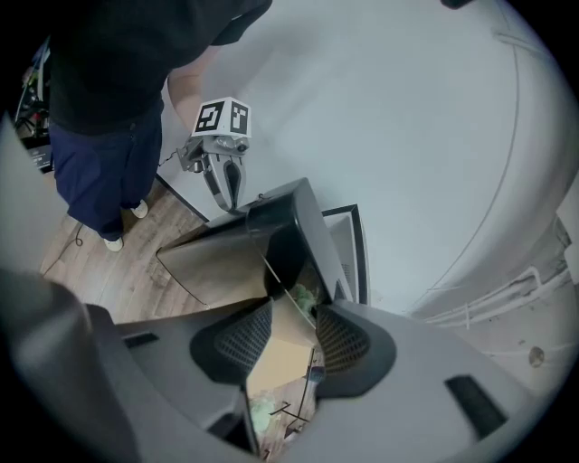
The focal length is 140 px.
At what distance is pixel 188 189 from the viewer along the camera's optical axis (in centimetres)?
82.8

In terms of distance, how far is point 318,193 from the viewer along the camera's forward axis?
698 millimetres

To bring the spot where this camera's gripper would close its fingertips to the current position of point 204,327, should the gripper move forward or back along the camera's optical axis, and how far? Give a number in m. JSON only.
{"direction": "back", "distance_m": 0.053}

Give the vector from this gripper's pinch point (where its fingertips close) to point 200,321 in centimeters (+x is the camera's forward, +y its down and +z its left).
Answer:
(-5.0, -0.4, 4.2)

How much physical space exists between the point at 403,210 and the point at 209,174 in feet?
2.928

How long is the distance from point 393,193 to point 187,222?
1441 millimetres

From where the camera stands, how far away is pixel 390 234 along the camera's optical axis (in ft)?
2.697

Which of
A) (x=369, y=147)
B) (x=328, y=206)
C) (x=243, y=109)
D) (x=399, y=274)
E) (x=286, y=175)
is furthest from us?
(x=399, y=274)

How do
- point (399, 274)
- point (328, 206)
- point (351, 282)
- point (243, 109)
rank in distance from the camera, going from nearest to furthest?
point (243, 109)
point (351, 282)
point (328, 206)
point (399, 274)

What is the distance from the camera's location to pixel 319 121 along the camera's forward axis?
1.411 ft

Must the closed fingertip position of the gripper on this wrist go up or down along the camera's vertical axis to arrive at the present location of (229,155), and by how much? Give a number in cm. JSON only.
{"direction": "up", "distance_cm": 19.7}

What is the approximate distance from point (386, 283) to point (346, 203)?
151.1 cm

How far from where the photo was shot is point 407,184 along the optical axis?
1.728ft

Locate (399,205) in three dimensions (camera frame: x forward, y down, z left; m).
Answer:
(0.633, -0.133, -0.592)

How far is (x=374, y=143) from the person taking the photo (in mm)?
441

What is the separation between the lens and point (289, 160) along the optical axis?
587mm

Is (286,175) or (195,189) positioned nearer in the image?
(286,175)

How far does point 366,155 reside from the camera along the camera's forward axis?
488mm

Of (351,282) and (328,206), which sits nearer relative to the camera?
(351,282)

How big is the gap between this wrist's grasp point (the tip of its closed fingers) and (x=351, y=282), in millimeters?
270

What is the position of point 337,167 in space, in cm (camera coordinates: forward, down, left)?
(56.6, -28.0, -20.6)

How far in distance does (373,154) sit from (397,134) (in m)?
0.129

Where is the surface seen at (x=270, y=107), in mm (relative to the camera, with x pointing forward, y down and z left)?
(412, -468, 80)

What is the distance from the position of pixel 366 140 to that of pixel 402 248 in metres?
0.891

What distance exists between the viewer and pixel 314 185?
669 millimetres

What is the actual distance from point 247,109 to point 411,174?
694 millimetres

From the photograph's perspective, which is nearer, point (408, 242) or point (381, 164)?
point (381, 164)
